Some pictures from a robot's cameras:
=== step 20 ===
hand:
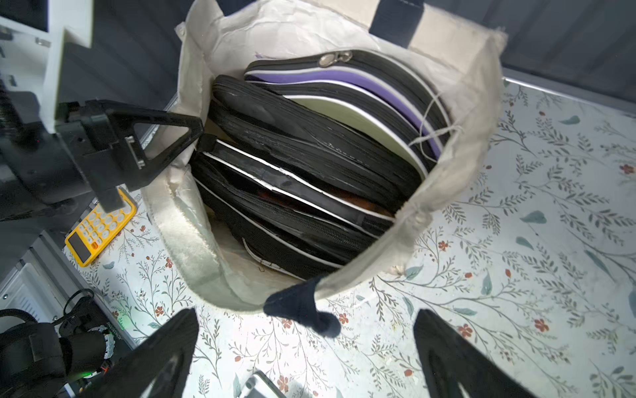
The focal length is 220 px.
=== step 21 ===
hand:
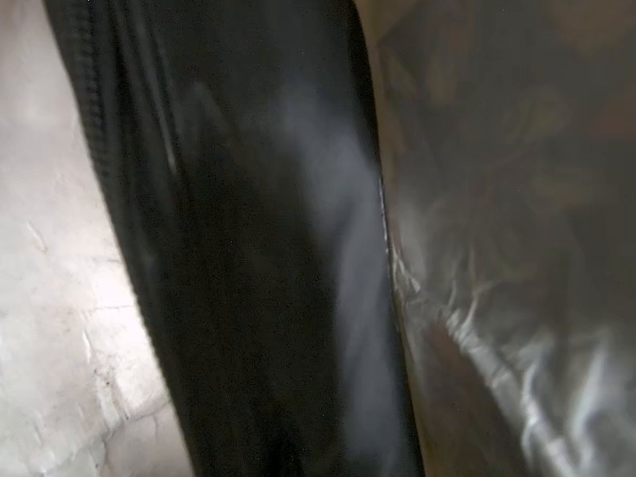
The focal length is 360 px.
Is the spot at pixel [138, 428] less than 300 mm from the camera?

yes

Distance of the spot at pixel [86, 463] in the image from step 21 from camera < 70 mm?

no

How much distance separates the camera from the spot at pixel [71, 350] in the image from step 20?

342 mm

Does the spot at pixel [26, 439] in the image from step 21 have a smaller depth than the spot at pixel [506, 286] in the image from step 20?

yes

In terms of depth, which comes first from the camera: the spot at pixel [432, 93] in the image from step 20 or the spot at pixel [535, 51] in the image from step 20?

the spot at pixel [432, 93] in the image from step 20

